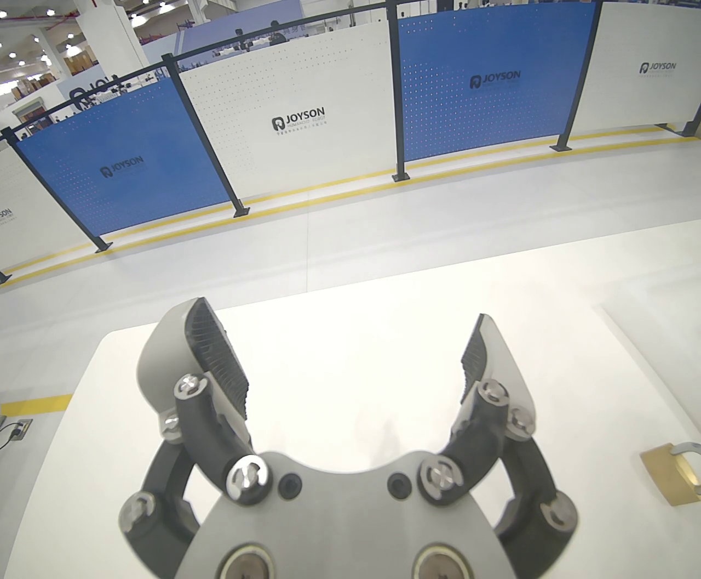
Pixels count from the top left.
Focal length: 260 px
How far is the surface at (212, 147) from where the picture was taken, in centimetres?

187.4

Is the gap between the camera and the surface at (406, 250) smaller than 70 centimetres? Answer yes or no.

No

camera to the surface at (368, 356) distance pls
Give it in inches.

12.3

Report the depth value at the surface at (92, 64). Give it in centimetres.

212.6

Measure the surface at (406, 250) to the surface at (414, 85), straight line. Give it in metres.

1.189

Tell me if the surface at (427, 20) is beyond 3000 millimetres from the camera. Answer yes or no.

No

